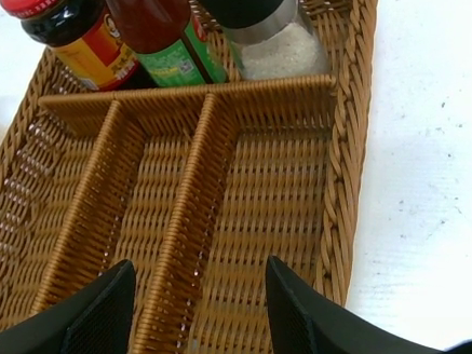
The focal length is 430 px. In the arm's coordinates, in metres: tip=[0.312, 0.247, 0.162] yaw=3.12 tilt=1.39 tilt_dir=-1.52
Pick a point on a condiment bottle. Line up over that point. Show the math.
Condiment bottle: pixel (154, 19)
Spot straight below the gripper: (295, 342)
Error right in the picture: about -0.043 m
Error up in the picture: about 0.184 m
Picture right, in the arm's axes = (cos(yaw), sin(yaw)) = (cos(3.12), sin(3.12)) = (-1.000, 0.022)
Picture up, in the arm's axes = (-sin(yaw), cos(yaw)) = (-0.022, -1.000)
Move = error right * picture right + error up * picture up = -0.043 * (-1.000, 0.022) + 0.184 * (-0.022, -1.000) = (0.039, -0.185) m
Target = tip + move = (0.312, 0.247) + (0.039, -0.185) = (0.351, 0.062) m
Length of the move = sqrt(0.039^2 + (-0.185)^2) = 0.189 m
Lined up before moving (within 0.02 m)? 0.189 >= 0.02, so no
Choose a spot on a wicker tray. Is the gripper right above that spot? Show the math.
Wicker tray: pixel (191, 182)
Spot straight below the gripper: (295, 342)
Error right in the picture: about -0.043 m
Error up in the picture: about 0.094 m
Picture right, in the arm's axes = (cos(yaw), sin(yaw)) = (cos(3.12), sin(3.12)) = (-1.000, 0.022)
Picture up, in the arm's axes = (-sin(yaw), cos(yaw)) = (-0.022, -1.000)
Move = error right * picture right + error up * picture up = -0.043 * (-1.000, 0.022) + 0.094 * (-0.022, -1.000) = (0.041, -0.095) m
Target = tip + move = (0.312, 0.247) + (0.041, -0.095) = (0.353, 0.152) m
Length of the move = sqrt(0.041^2 + (-0.095)^2) = 0.103 m
Lined up (within 0.02 m)? 0.103 >= 0.02, so no
